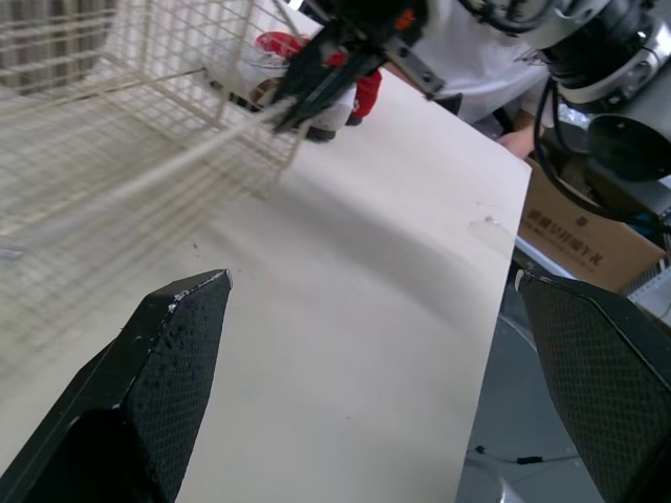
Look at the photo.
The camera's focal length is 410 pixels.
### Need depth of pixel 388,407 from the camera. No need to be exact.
Estimated at 245 millimetres.

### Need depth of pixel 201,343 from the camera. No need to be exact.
Estimated at 82 millimetres.

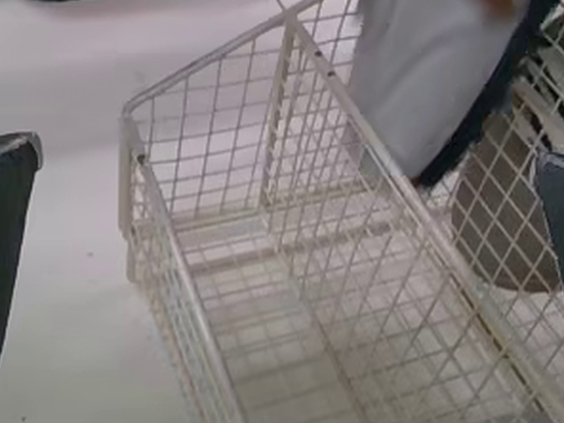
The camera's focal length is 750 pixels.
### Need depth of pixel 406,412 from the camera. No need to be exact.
Estimated at 313 millimetres.

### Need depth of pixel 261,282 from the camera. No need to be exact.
Estimated at 350 millimetres.

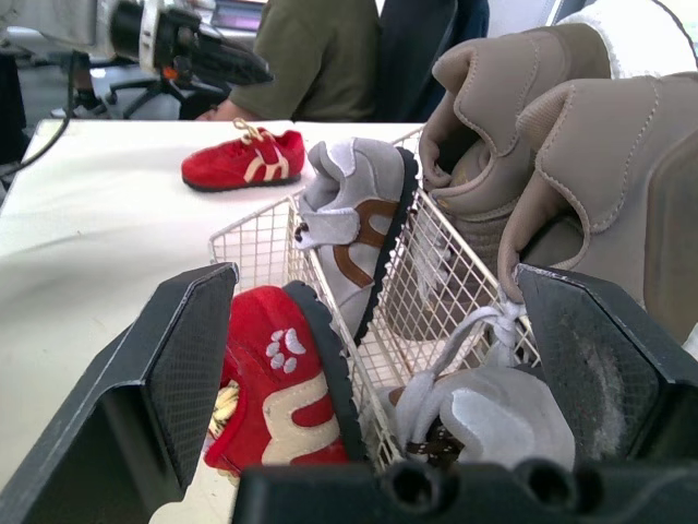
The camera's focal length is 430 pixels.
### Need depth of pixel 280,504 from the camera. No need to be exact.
Estimated at 45 millimetres.

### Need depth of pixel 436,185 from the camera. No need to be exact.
Estimated at 269 millimetres.

